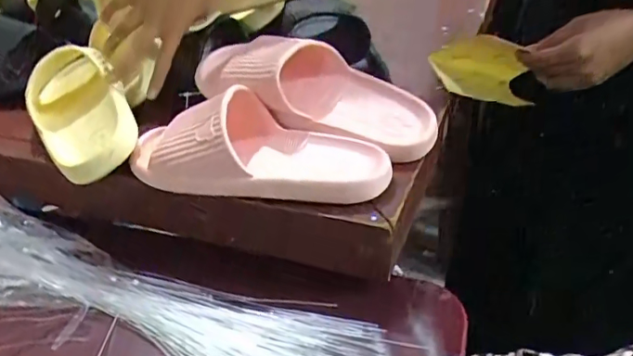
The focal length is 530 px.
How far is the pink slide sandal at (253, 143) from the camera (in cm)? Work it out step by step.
Edge pixels: (133, 150), (392, 167)
Actual size ≈ 24.7 cm
Size in the image = √((392 - 133)² + (167 - 150)²) = 260 px
Depth = focal length × actual size / size in the image = 530 × 24.7 / 260 = 50.4 cm
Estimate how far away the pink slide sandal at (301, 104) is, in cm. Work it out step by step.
Edge pixels: (208, 55), (436, 142)
Actual size ≈ 25.0 cm
Size in the image = √((436 - 208)² + (142 - 55)²) = 244 px
Depth = focal length × actual size / size in the image = 530 × 25.0 / 244 = 54.3 cm
